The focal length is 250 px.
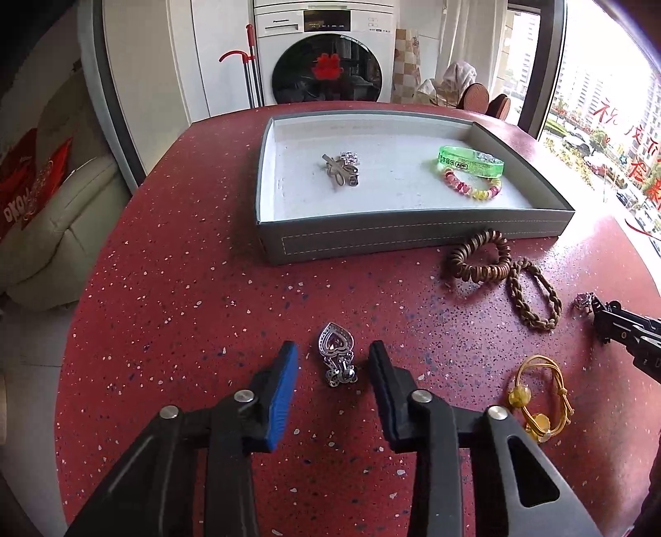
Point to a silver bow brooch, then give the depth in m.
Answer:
[342, 169], 0.213 m

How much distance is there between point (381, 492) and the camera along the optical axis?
0.087 metres

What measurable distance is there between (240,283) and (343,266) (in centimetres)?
6.8

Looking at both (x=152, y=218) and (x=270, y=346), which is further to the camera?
(x=152, y=218)

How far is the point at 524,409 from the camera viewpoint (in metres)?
0.097

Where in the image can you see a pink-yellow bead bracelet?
(469, 189)

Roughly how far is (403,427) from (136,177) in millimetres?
1197

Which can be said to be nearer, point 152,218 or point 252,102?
point 152,218

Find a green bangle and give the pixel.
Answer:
[471,162]

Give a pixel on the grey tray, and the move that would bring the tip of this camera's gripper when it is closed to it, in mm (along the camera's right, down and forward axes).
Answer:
[372,240], offset (25, -61, 27)

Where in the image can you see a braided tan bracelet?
(533,295)

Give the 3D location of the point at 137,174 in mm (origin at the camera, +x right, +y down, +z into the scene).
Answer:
(-815, -449, 755)

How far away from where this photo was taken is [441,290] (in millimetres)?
152

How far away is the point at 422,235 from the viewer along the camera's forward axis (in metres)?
0.161

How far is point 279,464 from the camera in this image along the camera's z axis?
3.79 inches

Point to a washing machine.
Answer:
[322,54]

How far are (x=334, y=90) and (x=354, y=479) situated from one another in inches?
49.75

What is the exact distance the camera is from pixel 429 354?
0.421 feet

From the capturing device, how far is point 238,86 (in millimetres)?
831

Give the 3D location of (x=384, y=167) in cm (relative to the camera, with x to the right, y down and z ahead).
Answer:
(5.1, -11.4, 23.1)

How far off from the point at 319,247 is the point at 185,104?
0.918m

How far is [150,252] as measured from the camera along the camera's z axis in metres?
0.180

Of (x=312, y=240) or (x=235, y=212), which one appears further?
(x=235, y=212)
